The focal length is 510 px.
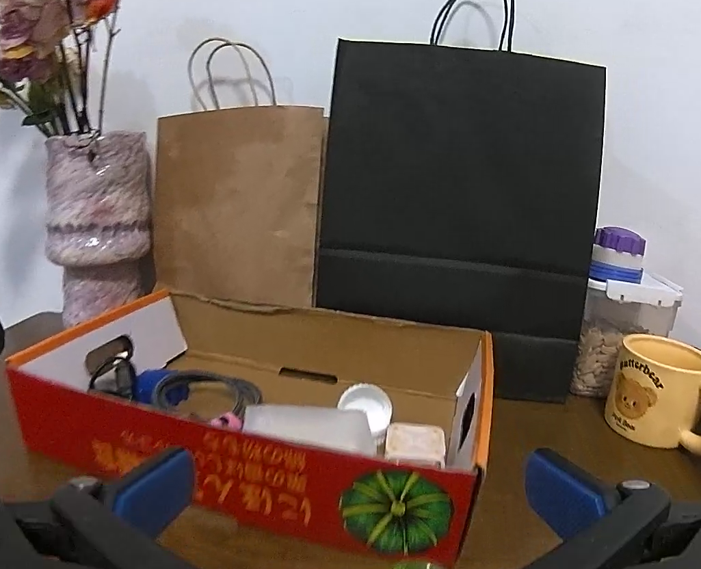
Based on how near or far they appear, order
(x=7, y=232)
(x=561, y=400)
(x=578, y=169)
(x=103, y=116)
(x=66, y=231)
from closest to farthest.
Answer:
(x=578, y=169)
(x=561, y=400)
(x=66, y=231)
(x=103, y=116)
(x=7, y=232)

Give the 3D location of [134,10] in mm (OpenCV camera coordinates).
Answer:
(-289, -374, 568)

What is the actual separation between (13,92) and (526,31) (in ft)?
2.021

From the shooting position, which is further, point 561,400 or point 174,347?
point 174,347

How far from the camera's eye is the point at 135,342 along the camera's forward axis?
1.491 feet

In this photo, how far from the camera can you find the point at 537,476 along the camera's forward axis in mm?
120

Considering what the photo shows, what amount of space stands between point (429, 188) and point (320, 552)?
32.2 cm

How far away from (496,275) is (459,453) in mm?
201

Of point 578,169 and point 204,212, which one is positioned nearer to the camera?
point 578,169

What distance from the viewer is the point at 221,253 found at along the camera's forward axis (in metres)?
0.541

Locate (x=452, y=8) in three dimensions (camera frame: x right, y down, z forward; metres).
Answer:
(0.113, -0.319, 0.515)

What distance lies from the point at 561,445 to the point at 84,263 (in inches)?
20.35

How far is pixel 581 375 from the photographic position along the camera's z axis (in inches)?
18.74

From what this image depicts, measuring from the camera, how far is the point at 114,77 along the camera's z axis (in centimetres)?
59.4

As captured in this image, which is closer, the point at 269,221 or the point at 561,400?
the point at 561,400

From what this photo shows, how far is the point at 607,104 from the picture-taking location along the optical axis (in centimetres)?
50.9

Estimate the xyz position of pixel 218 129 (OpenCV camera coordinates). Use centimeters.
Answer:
(-14.6, -17.3, 53.4)

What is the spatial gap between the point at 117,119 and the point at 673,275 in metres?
0.741

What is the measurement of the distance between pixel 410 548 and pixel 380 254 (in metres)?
0.282

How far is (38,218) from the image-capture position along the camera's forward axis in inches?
25.94

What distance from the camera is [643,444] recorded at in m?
0.382

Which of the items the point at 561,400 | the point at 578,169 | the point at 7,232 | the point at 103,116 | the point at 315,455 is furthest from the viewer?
the point at 7,232

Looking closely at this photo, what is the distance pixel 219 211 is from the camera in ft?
1.765
